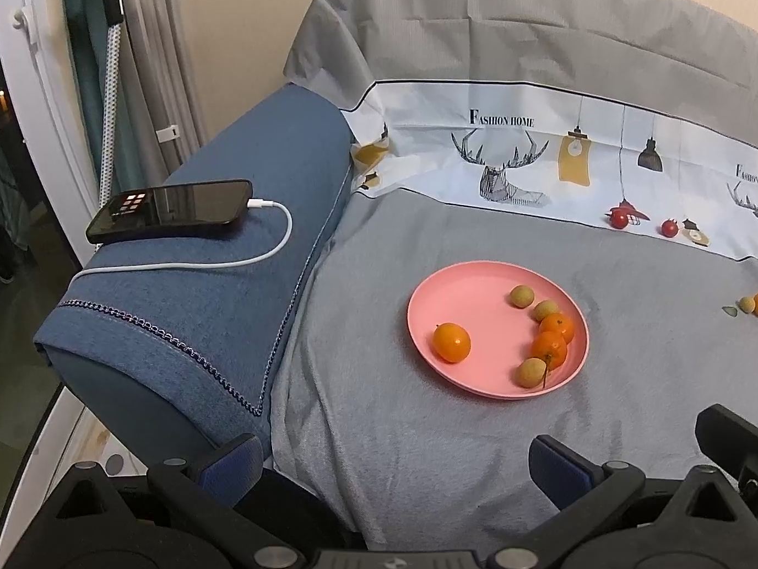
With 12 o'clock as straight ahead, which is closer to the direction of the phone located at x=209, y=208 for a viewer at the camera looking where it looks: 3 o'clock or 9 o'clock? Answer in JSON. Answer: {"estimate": "9 o'clock"}
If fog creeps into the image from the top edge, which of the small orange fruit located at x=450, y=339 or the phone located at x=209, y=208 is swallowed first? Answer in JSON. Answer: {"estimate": "the phone"}
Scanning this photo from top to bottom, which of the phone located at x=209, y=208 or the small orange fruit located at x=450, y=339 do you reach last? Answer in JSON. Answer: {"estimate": "the small orange fruit"}
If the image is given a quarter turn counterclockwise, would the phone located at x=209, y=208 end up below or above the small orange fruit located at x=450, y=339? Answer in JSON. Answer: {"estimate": "below"}
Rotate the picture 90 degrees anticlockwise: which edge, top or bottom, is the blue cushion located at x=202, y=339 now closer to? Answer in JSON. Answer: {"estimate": "bottom"}
